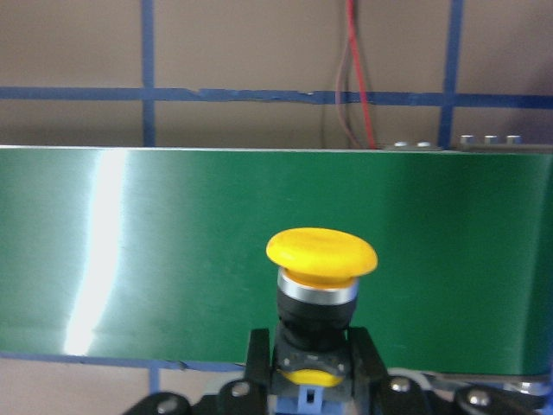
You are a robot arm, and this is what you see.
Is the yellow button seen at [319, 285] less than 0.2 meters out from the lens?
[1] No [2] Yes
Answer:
2
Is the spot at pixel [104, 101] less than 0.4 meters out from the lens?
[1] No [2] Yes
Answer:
2
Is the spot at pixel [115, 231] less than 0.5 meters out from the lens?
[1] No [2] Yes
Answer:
2
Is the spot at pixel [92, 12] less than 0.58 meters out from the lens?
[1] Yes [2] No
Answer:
1
